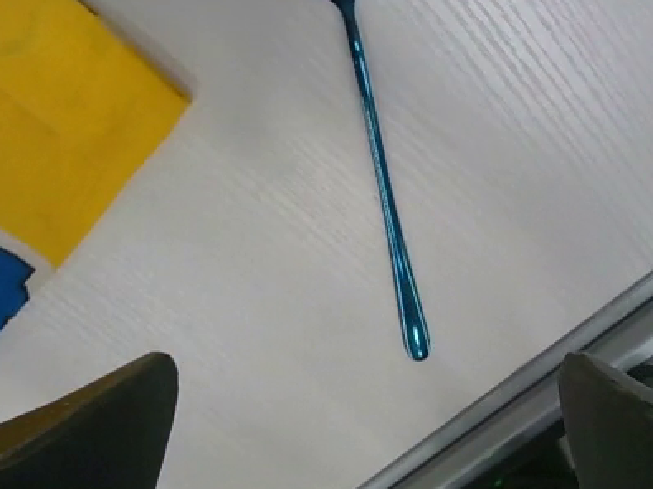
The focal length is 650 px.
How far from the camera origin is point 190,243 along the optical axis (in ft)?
0.890

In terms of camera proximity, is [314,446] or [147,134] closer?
[147,134]

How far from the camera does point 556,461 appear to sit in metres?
0.312

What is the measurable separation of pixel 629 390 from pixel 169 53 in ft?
0.636

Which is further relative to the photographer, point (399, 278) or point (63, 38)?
point (399, 278)

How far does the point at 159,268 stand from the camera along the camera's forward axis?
0.276 metres

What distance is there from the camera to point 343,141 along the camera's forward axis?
0.832 feet

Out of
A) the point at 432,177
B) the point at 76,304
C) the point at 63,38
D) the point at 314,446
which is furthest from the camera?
the point at 314,446

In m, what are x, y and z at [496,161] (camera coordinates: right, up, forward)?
(0.069, 0.033, 0.257)

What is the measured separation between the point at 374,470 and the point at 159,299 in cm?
13.9

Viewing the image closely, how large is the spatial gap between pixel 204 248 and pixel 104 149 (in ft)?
0.176

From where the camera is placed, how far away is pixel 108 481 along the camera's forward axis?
11.2 centimetres

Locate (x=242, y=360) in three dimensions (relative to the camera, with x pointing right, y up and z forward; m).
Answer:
(-0.038, -0.053, 0.296)

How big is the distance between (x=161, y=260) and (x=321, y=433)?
115mm

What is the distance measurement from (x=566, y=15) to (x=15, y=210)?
22.3 cm

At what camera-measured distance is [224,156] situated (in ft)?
0.839

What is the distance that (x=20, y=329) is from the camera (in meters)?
0.287

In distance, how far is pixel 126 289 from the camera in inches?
11.01

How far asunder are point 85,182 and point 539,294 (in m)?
0.195

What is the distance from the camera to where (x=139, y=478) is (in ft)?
0.417

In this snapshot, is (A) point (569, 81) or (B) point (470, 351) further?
(B) point (470, 351)

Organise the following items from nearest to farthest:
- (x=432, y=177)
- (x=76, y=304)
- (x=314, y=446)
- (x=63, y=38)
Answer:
(x=63, y=38) < (x=432, y=177) < (x=76, y=304) < (x=314, y=446)

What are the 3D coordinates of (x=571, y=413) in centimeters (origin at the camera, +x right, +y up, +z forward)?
(5.4, -3.7, 13.6)
